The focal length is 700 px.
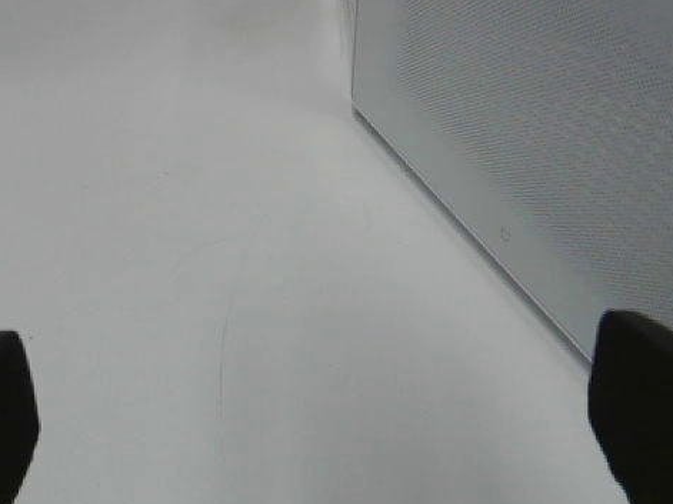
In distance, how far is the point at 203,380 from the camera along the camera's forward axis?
0.40 m

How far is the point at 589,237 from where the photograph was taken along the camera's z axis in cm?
36.7

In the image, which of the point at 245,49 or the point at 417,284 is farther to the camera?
the point at 245,49

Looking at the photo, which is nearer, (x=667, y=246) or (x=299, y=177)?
(x=667, y=246)

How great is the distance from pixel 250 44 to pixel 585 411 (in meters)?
0.40

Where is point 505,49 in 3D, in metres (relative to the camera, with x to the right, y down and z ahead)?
(0.088, -0.106, 0.369)

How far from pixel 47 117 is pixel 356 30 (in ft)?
0.82

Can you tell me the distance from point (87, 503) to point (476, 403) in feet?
0.69

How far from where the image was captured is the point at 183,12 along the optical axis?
2.103 ft

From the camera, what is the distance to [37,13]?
63.9 cm

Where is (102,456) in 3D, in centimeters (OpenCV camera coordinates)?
(-12.2, 10.7, 37.1)

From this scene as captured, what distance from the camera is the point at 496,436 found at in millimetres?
382

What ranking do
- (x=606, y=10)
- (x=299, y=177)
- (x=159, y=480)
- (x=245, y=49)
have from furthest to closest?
1. (x=245, y=49)
2. (x=299, y=177)
3. (x=159, y=480)
4. (x=606, y=10)

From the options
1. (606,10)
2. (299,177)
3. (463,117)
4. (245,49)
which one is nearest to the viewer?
(606,10)

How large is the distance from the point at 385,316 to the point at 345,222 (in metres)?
0.08

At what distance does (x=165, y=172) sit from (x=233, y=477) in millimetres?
236

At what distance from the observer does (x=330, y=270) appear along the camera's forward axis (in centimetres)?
45.2

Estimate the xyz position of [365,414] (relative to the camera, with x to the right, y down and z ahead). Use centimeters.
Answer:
(1.5, 8.9, 38.8)

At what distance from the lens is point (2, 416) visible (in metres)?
0.11

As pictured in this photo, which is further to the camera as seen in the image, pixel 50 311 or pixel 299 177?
pixel 299 177

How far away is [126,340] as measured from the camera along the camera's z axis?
0.42 m

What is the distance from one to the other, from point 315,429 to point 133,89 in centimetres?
33.3

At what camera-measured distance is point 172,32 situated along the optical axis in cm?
62.1
